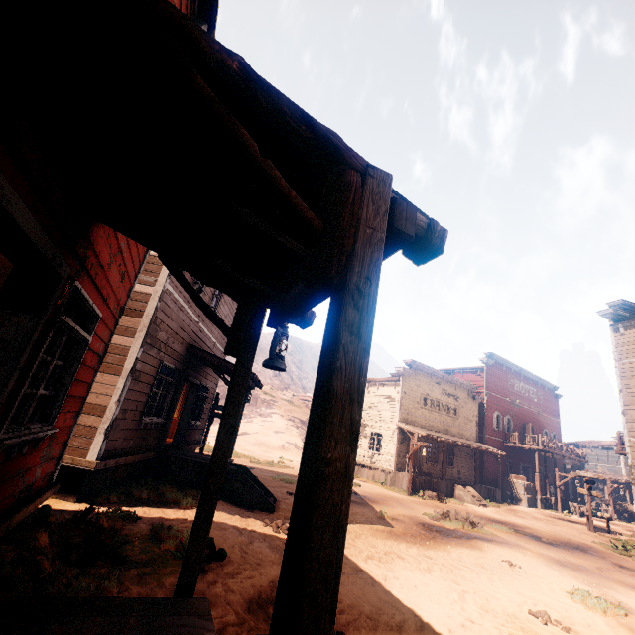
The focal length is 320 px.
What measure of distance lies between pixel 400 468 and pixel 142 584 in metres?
21.0

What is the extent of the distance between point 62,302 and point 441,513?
15.1m

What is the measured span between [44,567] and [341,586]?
438 centimetres

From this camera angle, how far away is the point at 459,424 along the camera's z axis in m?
26.6

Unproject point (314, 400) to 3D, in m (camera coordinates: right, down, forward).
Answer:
(-0.01, 0.33, 1.26)

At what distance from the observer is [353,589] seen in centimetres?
535

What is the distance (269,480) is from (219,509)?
23.9 feet

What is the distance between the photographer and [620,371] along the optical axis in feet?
56.5

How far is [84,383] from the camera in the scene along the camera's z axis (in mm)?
4734

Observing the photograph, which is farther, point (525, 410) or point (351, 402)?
point (525, 410)

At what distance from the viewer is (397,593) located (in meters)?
5.55

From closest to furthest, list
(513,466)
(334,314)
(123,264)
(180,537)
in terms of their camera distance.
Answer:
(334,314), (123,264), (180,537), (513,466)

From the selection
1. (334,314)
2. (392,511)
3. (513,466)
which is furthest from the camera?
(513,466)

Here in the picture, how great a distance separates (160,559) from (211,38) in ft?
19.5

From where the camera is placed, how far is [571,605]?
6535 millimetres

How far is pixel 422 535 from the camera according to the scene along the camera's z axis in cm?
996

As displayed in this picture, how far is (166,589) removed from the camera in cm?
383

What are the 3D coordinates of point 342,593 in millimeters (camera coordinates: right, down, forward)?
(414, 4522, 5195)

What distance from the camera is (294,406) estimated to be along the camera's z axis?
5047 centimetres

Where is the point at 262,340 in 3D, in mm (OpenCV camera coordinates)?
(-12921, 5471, 74500)

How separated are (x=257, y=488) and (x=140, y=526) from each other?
4.21 metres

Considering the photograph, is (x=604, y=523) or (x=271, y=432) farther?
(x=271, y=432)

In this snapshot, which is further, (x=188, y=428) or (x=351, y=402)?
(x=188, y=428)
